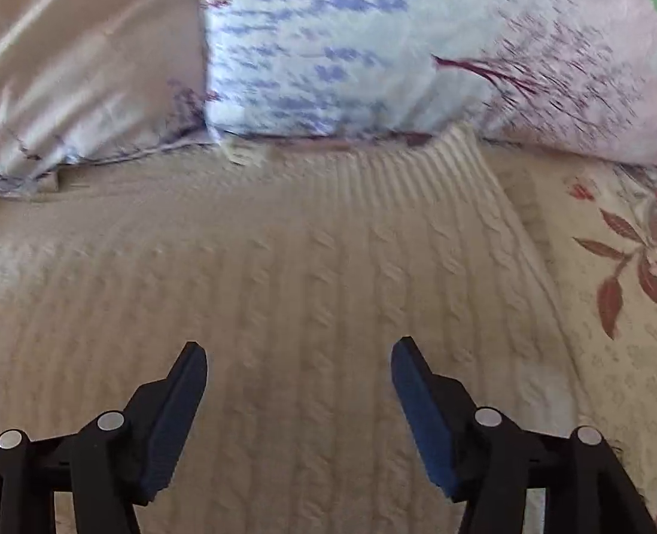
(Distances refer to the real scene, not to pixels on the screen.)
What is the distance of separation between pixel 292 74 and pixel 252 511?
21.1cm

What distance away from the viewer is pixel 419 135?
0.222 metres

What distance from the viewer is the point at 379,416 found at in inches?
5.00

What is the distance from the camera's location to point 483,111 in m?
0.183

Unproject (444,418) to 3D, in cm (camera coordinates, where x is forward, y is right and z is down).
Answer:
(7.7, 2.7, 3.5)

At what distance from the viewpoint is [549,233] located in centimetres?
17.6

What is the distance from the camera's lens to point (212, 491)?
0.115 m

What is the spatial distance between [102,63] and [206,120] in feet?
0.293

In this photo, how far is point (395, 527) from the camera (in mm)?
109

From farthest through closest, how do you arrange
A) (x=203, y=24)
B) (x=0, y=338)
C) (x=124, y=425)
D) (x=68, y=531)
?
(x=203, y=24), (x=0, y=338), (x=68, y=531), (x=124, y=425)

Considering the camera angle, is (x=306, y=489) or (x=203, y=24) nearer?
(x=306, y=489)

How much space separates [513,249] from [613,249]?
0.267 ft

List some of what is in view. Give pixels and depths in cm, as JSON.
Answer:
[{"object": "pink pillow", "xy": [20, 55], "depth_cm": 15.2}, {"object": "cream knit sweater", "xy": [240, 313], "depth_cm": 15.7}, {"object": "blue flower pillow", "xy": [360, 14], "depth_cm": 15.7}]

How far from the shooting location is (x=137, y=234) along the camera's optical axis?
0.181 meters

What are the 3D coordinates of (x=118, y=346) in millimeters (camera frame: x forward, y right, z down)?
(144, -93, 37)

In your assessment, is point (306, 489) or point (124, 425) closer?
point (124, 425)

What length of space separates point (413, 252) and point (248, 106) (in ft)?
0.431

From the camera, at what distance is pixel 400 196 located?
18.7 cm
